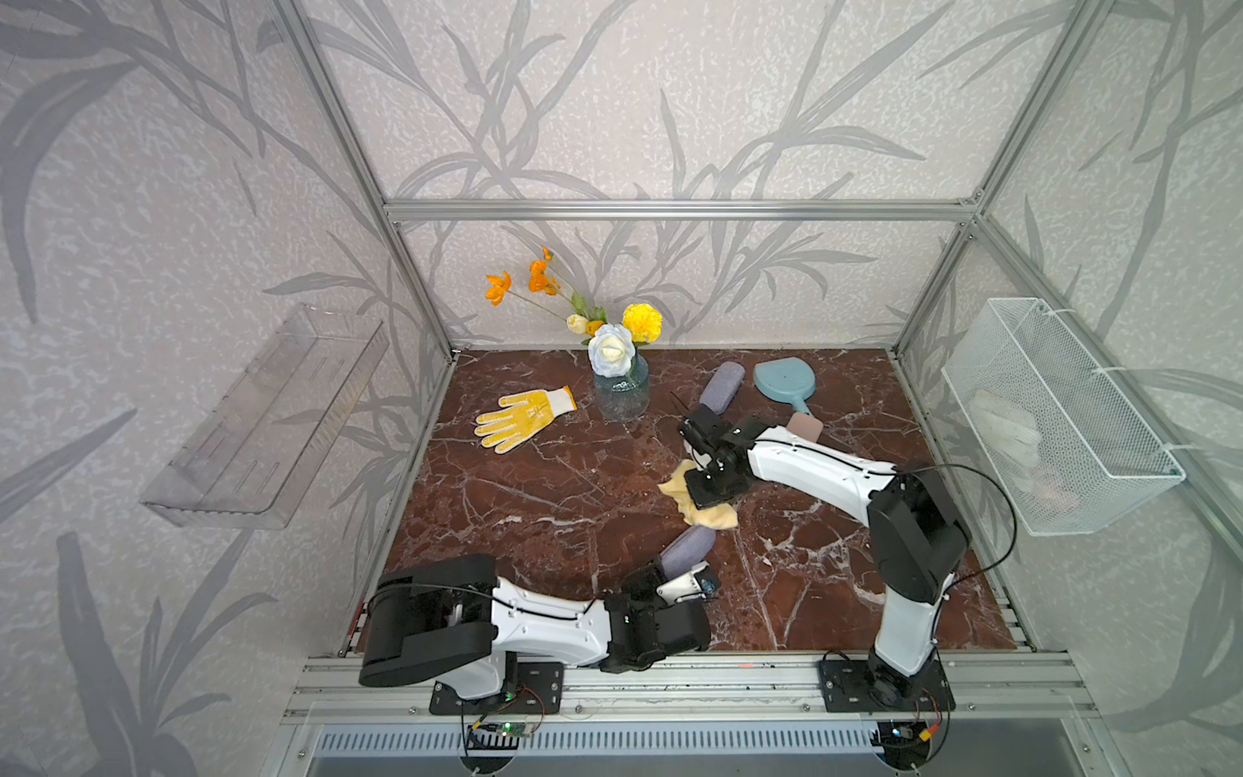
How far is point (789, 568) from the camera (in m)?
0.878
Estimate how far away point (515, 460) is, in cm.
103.0
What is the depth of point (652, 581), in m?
0.736
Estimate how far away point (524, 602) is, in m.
0.490
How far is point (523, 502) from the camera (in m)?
0.964
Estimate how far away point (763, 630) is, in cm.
80.9
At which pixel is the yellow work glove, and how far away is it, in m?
(520, 415), 1.095 m
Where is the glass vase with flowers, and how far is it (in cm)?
(621, 374), 78.6 cm
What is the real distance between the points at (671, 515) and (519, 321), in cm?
63.0
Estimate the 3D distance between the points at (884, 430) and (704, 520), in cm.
51.2
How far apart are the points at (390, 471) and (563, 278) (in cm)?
57.2
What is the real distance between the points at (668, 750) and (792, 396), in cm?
73.1
